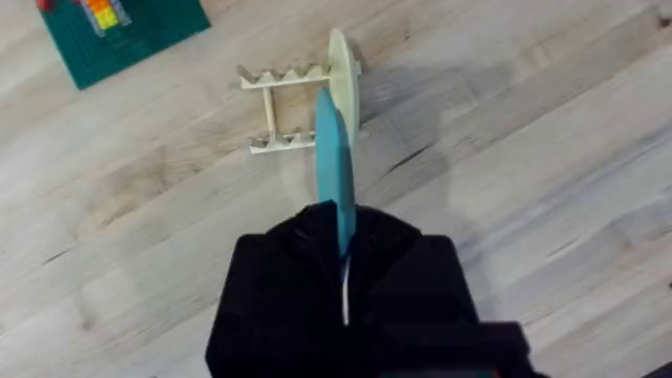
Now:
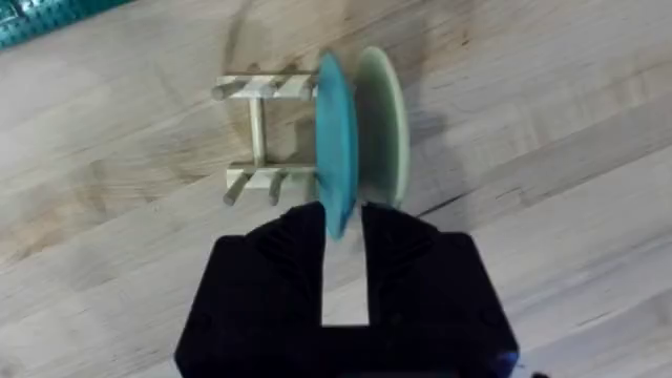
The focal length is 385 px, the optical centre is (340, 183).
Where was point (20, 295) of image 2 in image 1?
[103, 255]
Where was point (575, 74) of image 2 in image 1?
[492, 49]
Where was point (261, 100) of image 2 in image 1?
[271, 88]
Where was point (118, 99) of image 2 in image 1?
[176, 101]
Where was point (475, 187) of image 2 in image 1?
[435, 140]
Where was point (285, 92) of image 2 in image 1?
[287, 80]
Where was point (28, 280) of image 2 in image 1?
[109, 242]
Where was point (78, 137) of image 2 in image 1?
[149, 129]
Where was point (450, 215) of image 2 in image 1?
[419, 165]
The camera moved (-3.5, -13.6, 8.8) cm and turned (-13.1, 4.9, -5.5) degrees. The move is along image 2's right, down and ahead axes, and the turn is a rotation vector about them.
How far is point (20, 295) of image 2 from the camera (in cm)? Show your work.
In image 1: (103, 255)
Lens distortion: small
Corrected for the turn = (103, 255) rotated by (13.1, -4.9, 5.5) degrees = (56, 142)
Shift in y = 142 − 295 = -153 px
Pixels from centre = 142 − 183 = -41 px
Depth = (focal length × move down − pixels from centre × move ahead) / shift = (385 × (-13.6) − (-41) × 8.8) / (-153) = (-5236 − (-360.8)) / (-153) = -4875.2 / (-153) = 31.9 cm
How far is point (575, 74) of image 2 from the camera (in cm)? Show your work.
In image 1: (492, 49)
Lens distortion: small
Corrected for the turn = (492, 49) rotated by (13.1, -4.9, 5.5) degrees = (487, -38)
Shift in y = -38 − 74 = -112 px
Pixels from centre = -38 − 183 = -221 px
Depth = (focal length × move down − pixels from centre × move ahead) / shift = (385 × (-13.6) − (-221) × 8.8) / (-112) = (-5236 − (-1944.8)) / (-112) = -3291.2 / (-112) = 29.4 cm
